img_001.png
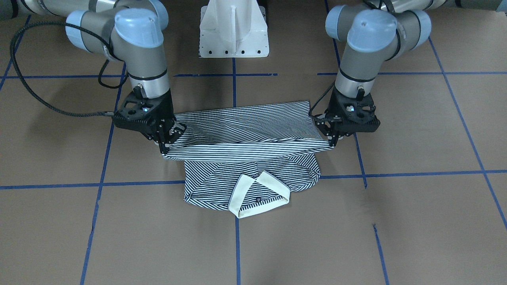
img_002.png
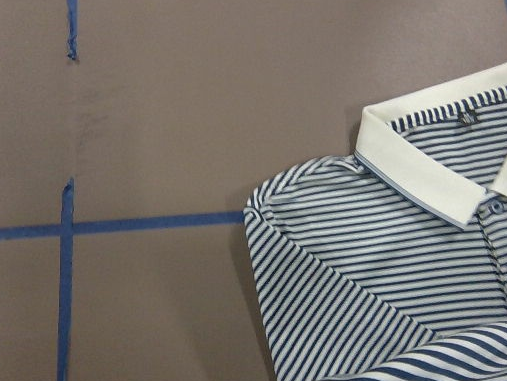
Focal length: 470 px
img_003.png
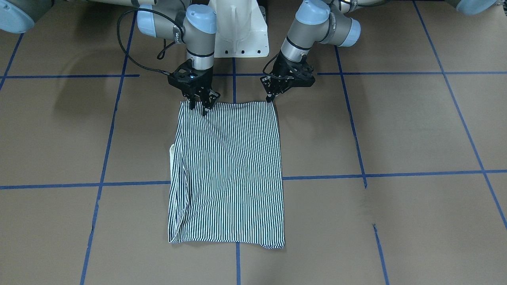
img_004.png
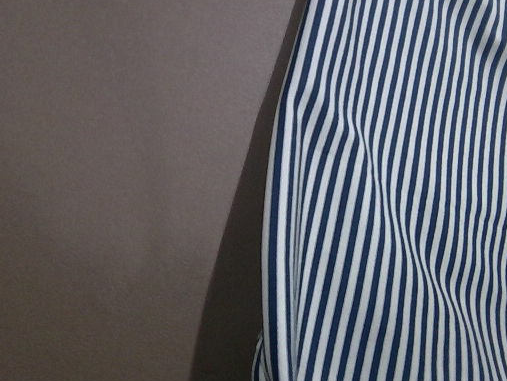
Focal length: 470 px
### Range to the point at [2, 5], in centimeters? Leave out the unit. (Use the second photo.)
43

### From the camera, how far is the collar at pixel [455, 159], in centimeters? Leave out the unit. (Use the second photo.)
38

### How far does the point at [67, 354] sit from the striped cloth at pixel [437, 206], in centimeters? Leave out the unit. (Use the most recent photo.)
17

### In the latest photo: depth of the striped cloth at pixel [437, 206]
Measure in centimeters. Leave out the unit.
22

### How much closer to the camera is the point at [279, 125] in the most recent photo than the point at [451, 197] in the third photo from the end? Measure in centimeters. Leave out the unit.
18

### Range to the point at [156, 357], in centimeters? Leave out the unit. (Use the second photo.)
36

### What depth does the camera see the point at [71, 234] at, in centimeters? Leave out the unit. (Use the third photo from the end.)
38

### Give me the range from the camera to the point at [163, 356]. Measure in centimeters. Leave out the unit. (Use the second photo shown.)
36

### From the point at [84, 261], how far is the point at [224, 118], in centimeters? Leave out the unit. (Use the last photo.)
8

